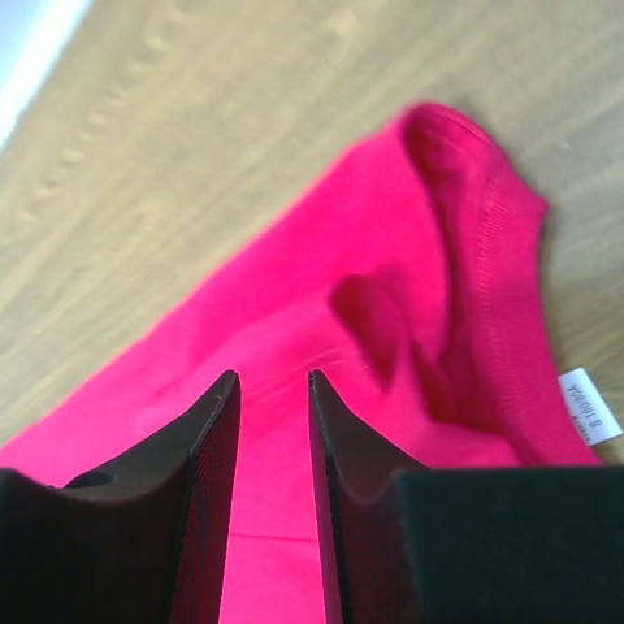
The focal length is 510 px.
TCP lateral offset to the collar located at x=510, y=260 ... 79mm right
forward gripper travel left to the collar located at x=510, y=260 ... 41mm
